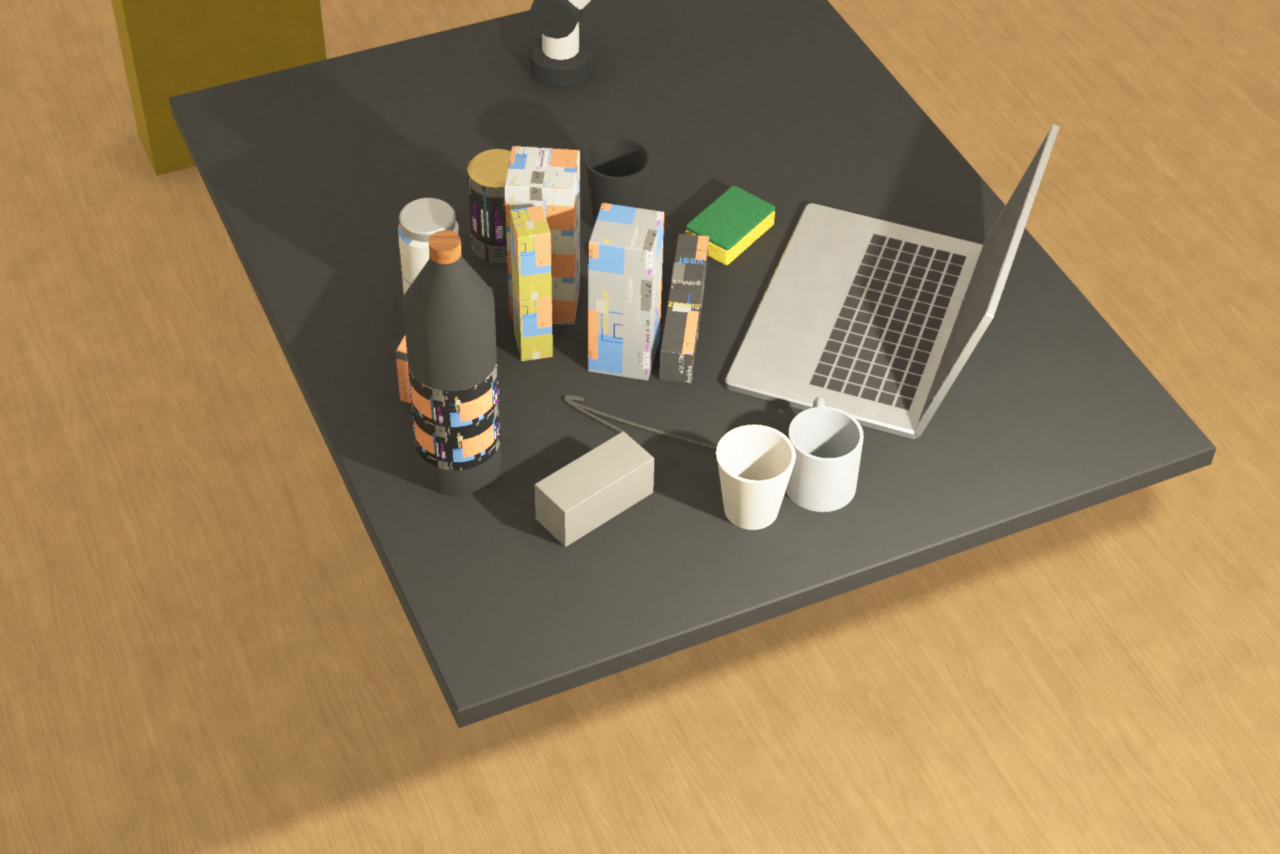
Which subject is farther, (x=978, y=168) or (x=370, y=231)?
(x=978, y=168)

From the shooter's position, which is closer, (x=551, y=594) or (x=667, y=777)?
(x=551, y=594)

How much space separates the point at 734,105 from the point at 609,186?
31.9 cm

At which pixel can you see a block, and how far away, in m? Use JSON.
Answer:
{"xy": [594, 488], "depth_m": 2.039}

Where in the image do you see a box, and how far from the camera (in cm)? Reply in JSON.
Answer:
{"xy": [625, 290], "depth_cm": 213.0}

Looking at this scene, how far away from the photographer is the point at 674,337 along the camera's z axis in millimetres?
2203

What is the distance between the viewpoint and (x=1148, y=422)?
2.191 meters

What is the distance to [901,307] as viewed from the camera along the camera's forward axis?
7.510 ft

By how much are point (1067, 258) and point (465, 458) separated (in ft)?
5.859

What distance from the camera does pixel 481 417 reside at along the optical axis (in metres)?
2.030

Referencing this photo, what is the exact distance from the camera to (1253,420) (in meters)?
3.292

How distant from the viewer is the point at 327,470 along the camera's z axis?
3179 millimetres

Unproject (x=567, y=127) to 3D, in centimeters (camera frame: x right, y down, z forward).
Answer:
(-9.0, -37.0, 252.0)

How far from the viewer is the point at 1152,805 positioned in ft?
9.136

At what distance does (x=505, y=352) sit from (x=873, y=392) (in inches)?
15.96

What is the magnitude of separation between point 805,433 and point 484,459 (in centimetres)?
33.2

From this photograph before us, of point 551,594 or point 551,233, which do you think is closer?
point 551,594

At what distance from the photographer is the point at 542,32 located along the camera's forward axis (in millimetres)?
2522

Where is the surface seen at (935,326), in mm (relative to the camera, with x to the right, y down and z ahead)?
(329, -112, 2269)
